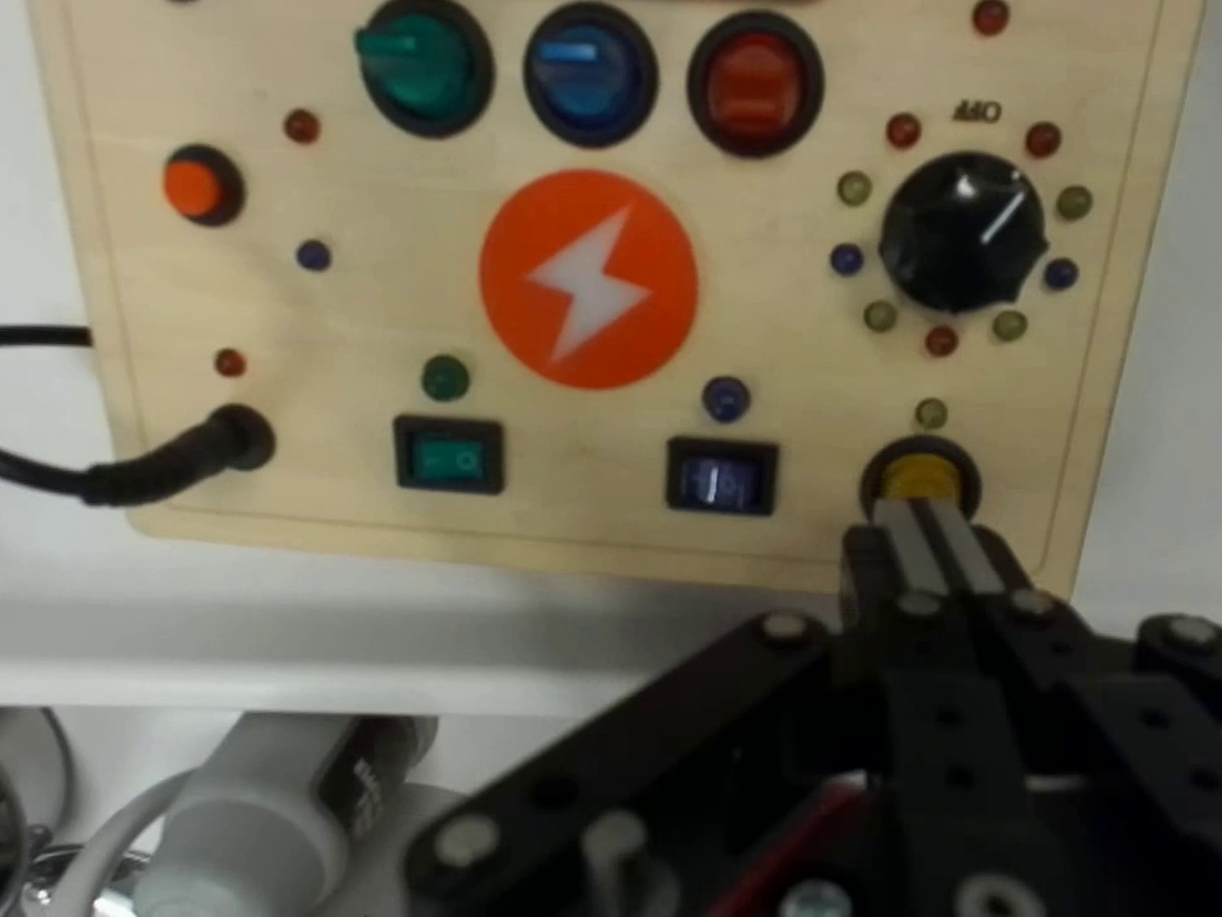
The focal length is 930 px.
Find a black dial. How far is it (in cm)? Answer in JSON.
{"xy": [964, 231], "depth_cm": 14.8}
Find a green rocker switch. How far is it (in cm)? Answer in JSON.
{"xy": [448, 459], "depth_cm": 18.0}
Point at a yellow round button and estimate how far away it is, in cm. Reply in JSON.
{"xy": [922, 478], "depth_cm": 16.8}
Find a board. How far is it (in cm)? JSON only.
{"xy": [373, 306], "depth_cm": 17.1}
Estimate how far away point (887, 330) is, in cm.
16.0
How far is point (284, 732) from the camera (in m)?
0.208
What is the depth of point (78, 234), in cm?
17.1
